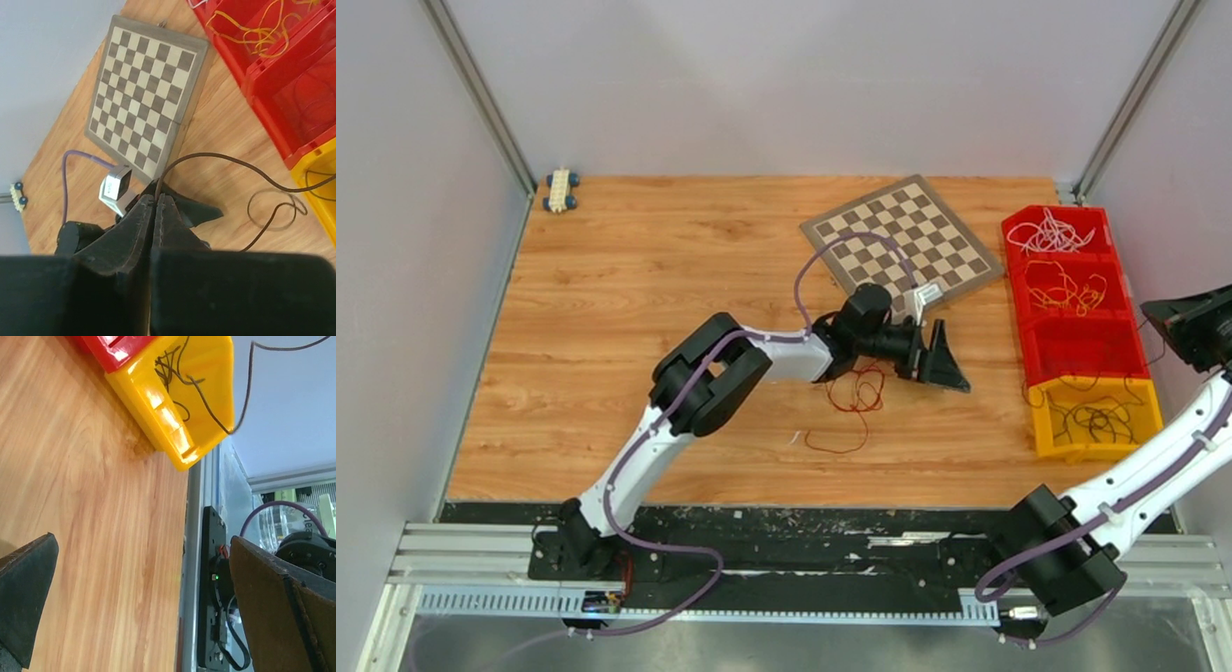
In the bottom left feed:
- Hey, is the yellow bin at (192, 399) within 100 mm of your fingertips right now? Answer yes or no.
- no
